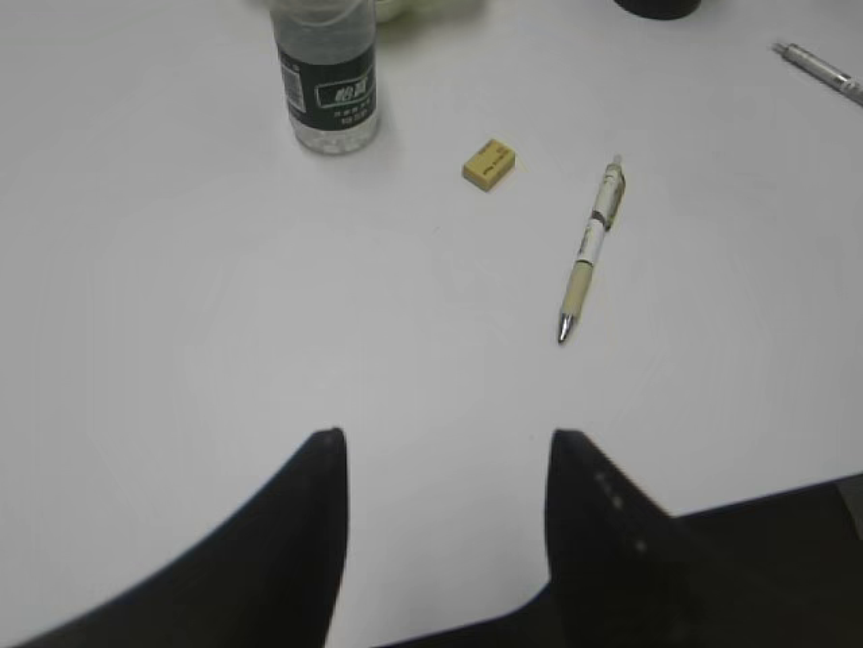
Measure how far the yellow eraser seen at <488, 162> and the pen seen at <592, 249> are from each other. Answer: Approximately 8.9 centimetres
How wide must the gripper open to fit around the yellow eraser seen at <488, 162>? Answer: Approximately 2.3 centimetres
From the camera, how far is the pen seen at <592, 249>? Answer: Approximately 40.3 centimetres
What is the length of the yellow eraser seen at <488, 162> at its widest or tallest, whichever is longer? Answer: Approximately 3.5 centimetres
